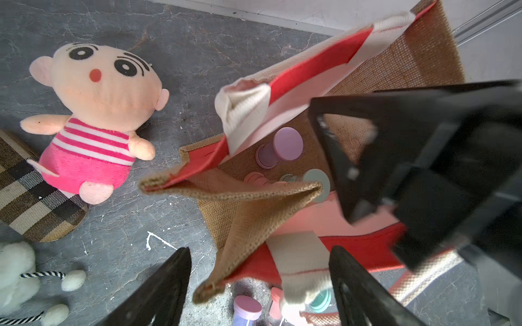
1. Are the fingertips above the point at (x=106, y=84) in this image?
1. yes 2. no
2
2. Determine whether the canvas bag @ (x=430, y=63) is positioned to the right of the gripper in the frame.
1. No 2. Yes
2
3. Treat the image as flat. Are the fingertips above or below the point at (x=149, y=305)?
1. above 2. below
1
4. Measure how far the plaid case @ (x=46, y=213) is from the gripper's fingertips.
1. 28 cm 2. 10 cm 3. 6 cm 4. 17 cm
1
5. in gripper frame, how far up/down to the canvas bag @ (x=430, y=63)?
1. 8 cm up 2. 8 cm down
1
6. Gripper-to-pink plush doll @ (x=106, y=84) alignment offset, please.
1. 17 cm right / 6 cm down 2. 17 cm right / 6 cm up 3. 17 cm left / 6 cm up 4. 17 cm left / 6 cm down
3
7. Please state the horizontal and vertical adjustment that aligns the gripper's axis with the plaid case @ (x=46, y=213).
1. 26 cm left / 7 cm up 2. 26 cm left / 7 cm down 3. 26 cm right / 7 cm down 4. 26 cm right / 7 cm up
2
